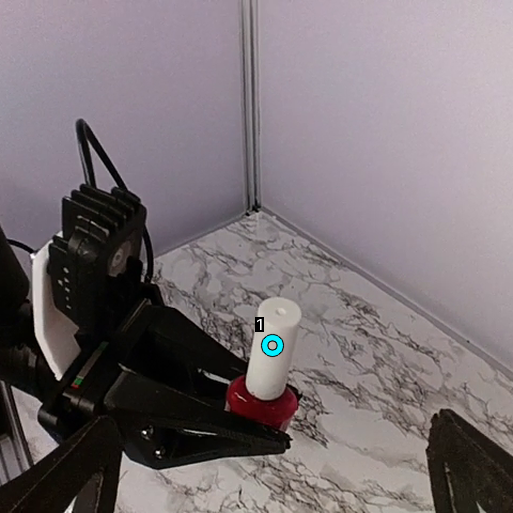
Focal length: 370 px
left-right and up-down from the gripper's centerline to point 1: left: 0mm, then up: 5mm
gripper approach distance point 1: 36mm
